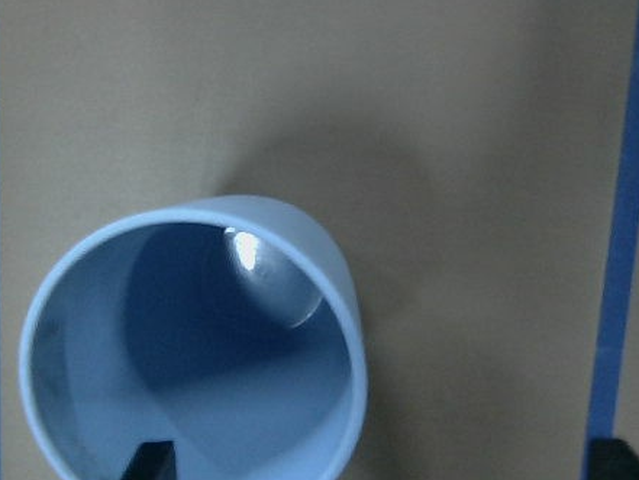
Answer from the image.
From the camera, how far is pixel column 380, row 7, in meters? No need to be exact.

The camera is separated from pixel column 380, row 7 by 0.23 meters.

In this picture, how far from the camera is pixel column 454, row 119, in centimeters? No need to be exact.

Seen from the camera, pixel column 454, row 119 lies at a depth of 23 centimeters.

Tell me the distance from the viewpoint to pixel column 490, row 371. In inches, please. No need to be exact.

The estimated depth of pixel column 490, row 371 from the camera is 10 inches.

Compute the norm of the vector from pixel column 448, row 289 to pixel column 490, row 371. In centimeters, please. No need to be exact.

The vector from pixel column 448, row 289 to pixel column 490, row 371 has a length of 4 centimeters.

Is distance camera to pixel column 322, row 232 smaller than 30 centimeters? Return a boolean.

True

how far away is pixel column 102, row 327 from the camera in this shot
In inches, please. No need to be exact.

Seen from the camera, pixel column 102, row 327 lies at a depth of 7 inches.

